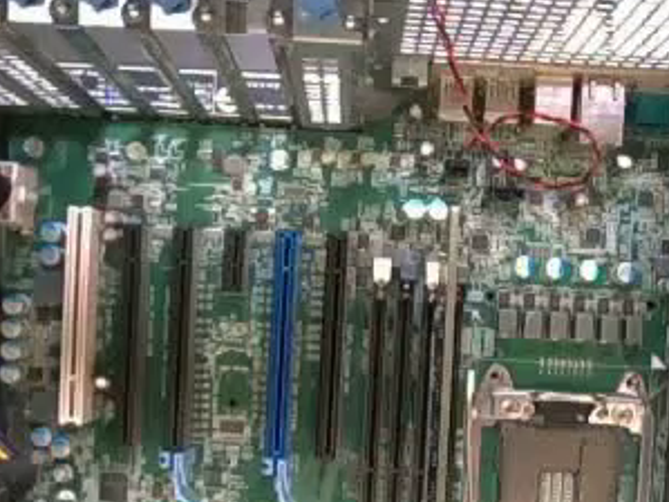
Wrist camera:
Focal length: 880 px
Prompt: Give me the depth of the point at x=137, y=131. Reply in plain English.
Response: 36.6 cm from the camera.

Prompt: What's the camera's distance to the point at x=198, y=81? Reply in plain English.
Response: Maybe 31.2 cm.

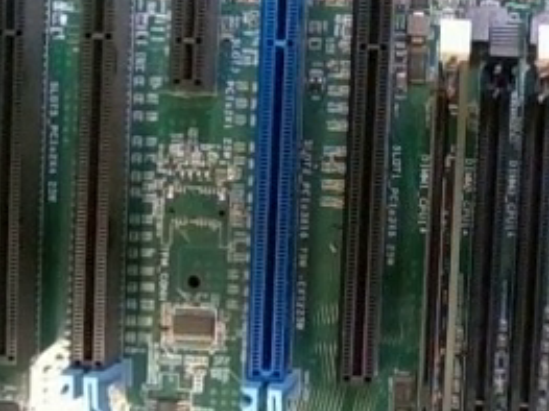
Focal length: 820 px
Prompt: Give me the depth of the point at x=537, y=295. Reply in plain English.
Response: 18.2 cm from the camera.

Prompt: What's the camera's distance to the point at x=293, y=159? Reply in plain English.
Response: Maybe 18.6 cm.

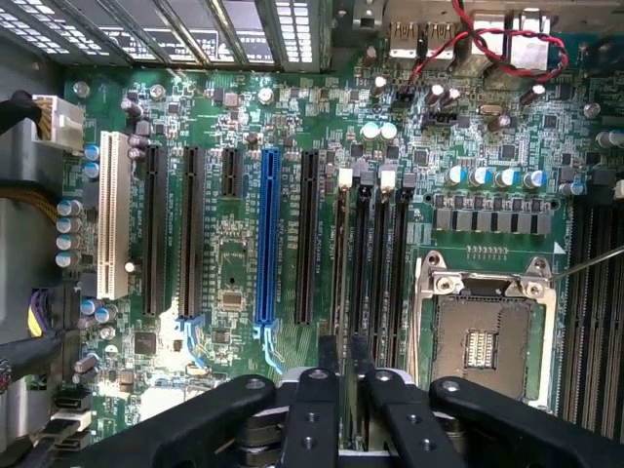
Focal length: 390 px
Prompt: Give me the depth of the point at x=533, y=325. Reply in plain English.
Response: 20.4 cm from the camera.

Prompt: What's the camera's distance to the point at x=484, y=419? Reply in plain English.
Response: Maybe 9.0 cm.

